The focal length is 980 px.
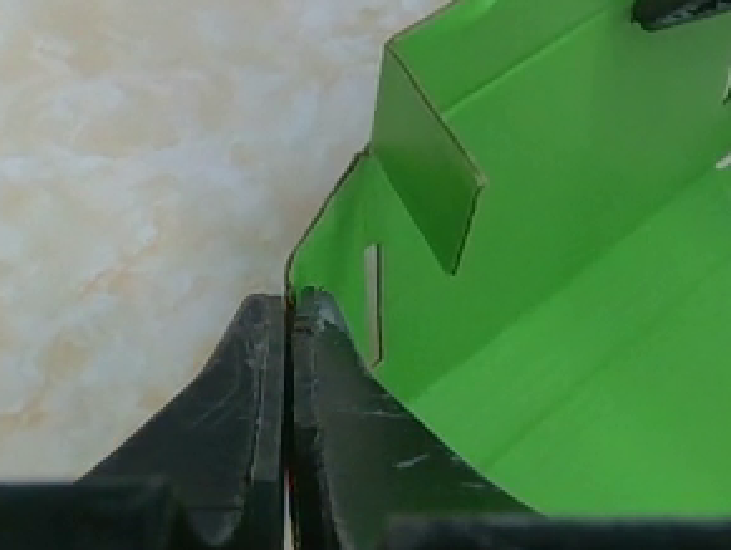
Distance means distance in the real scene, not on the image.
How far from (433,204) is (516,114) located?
36mm

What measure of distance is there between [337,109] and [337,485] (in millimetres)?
258

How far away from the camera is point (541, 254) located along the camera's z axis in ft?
0.75

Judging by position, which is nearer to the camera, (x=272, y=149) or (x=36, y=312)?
(x=36, y=312)

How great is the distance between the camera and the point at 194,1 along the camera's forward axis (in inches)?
13.42

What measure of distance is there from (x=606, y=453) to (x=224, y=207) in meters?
0.13

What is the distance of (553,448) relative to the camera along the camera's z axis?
0.24 meters

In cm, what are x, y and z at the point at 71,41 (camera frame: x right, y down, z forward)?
(-10.1, -8.0, 32.6)

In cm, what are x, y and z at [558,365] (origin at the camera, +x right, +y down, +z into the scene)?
(4.7, 2.2, 25.0)

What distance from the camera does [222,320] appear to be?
11.27 inches

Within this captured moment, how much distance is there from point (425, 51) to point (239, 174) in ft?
0.55

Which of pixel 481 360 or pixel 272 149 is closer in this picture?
pixel 481 360

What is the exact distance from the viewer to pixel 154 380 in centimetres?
27.6

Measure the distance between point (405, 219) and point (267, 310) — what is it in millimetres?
44

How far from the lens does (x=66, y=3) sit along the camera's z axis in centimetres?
33.4

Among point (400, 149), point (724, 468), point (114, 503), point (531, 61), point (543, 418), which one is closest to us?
point (114, 503)

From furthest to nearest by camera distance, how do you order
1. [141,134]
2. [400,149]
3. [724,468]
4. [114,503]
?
[141,134], [724,468], [400,149], [114,503]

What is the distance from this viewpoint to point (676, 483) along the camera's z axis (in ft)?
0.85

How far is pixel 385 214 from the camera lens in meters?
0.17

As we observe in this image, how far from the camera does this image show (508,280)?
0.22m

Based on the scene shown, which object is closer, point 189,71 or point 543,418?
point 543,418

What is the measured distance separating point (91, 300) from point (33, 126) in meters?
0.07

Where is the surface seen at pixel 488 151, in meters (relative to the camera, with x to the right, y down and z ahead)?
(0.023, -0.023, 0.183)
